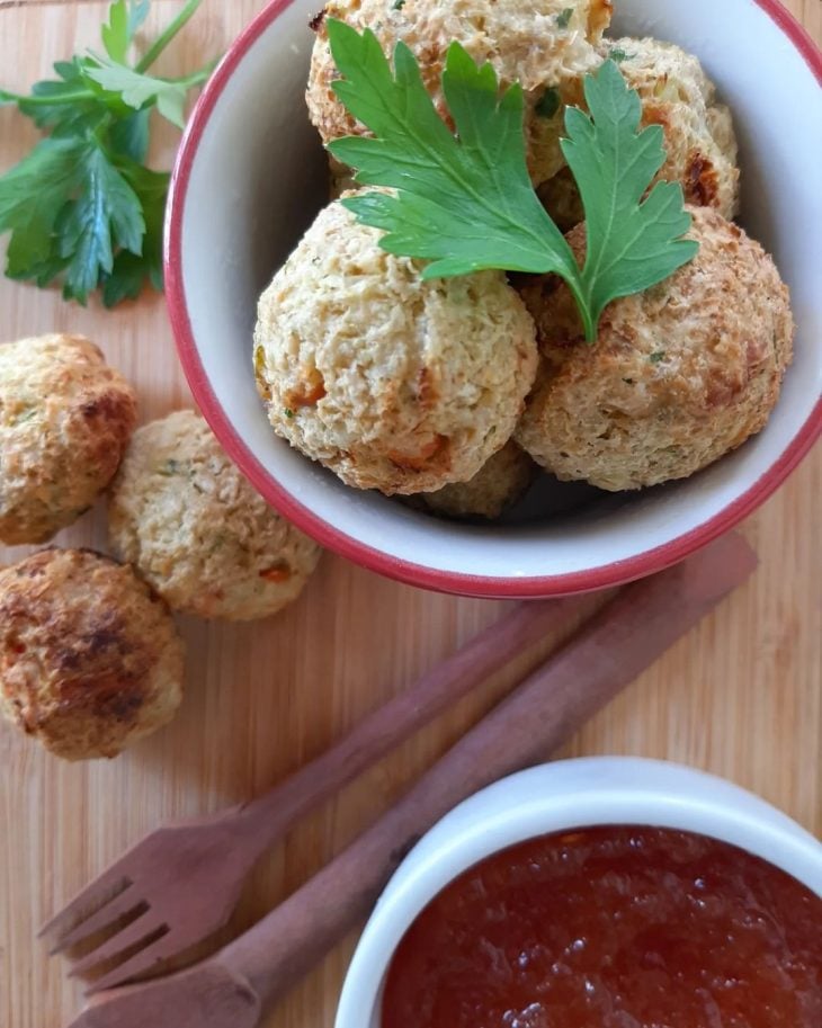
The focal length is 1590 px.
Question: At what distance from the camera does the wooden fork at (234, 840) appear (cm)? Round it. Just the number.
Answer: 34

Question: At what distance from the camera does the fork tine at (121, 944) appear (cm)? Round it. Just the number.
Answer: 34

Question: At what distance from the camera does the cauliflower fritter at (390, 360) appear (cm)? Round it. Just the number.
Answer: 25

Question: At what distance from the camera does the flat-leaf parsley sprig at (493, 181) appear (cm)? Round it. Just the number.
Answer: 26

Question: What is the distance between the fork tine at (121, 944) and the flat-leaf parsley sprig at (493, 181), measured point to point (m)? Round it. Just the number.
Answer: 0.18

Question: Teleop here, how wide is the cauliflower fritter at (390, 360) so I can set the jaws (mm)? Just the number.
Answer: 45

